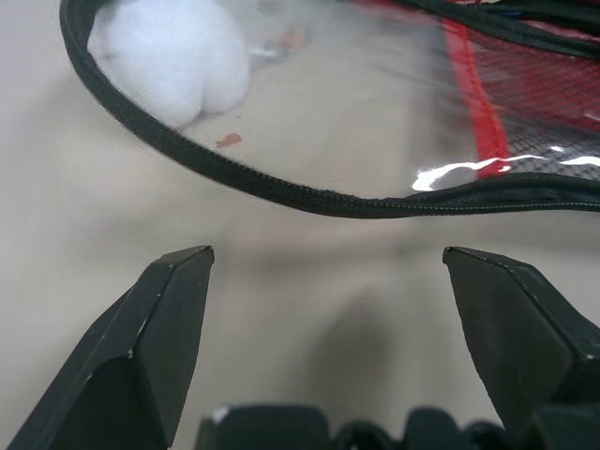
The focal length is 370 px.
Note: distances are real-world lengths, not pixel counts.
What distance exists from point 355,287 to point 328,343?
0.02m

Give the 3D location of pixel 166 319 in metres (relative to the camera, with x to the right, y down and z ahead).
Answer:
(-0.025, 0.017, 0.068)

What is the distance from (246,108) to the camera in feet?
0.56

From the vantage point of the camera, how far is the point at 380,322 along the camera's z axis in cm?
12.2

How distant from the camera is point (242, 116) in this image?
16.8cm

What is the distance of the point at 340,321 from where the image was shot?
124 millimetres

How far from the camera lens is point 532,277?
0.236 ft

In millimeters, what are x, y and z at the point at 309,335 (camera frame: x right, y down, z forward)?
(3, 35, 122)

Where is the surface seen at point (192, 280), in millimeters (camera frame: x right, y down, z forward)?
(-25, 12, 84)

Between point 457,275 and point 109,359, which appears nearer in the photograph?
point 109,359

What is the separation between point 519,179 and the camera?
0.11 metres

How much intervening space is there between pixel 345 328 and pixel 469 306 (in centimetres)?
4.4

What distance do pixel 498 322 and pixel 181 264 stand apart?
2.65 inches

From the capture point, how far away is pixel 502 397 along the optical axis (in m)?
0.07

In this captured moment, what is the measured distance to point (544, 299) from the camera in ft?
0.22

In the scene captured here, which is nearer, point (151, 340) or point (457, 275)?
point (151, 340)

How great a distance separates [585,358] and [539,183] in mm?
71

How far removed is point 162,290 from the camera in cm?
6.8
